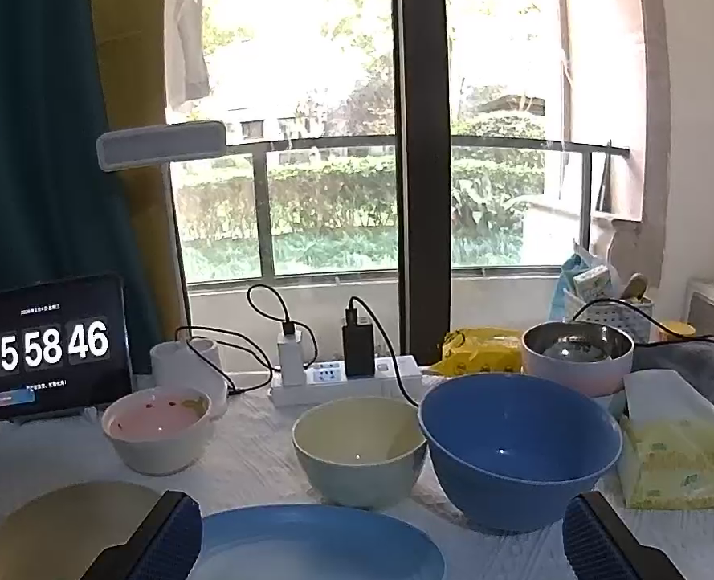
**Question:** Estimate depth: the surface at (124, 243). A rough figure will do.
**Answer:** From the lens, the surface at (124, 243) is about 0.60 metres away.

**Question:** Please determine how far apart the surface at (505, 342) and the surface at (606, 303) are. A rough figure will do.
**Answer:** Going straight from the surface at (505, 342) to the surface at (606, 303) covers 0.14 metres.

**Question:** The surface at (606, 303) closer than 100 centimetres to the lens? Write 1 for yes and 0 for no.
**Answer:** 1

